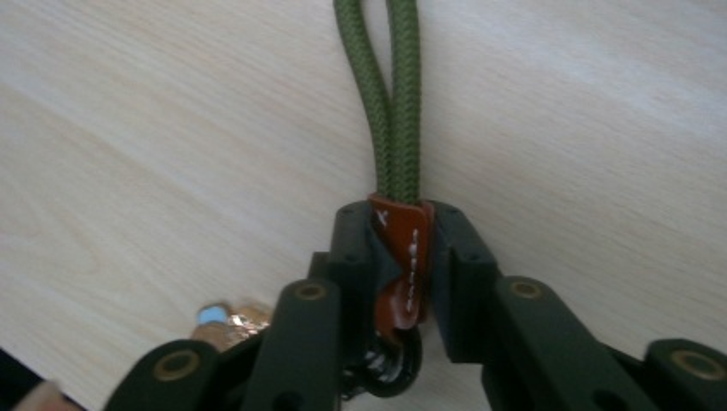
[request] Can you tell me whether point (431, 24) or point (35, 283) is closer to the camera?
[reply] Point (431, 24) is nearer.
[request] How much farther from the viewer is the brass-coloured charm at pixel (232, 324) than point (338, 45)?
[reply] By about 2.3 cm.
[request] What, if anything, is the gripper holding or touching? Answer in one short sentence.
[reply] The gripper is holding the brown, leather-like piece at the end of a green braided cord.
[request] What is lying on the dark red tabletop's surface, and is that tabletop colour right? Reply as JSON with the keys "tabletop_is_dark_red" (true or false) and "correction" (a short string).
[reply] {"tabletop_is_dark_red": false, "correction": "The tabletop is a pale wood colour, and a small shiny trinket and a cord are on or just above it."}
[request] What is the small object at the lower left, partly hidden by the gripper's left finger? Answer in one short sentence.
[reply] It is a shiny gold or copper-coloured trinket with a light blue part.
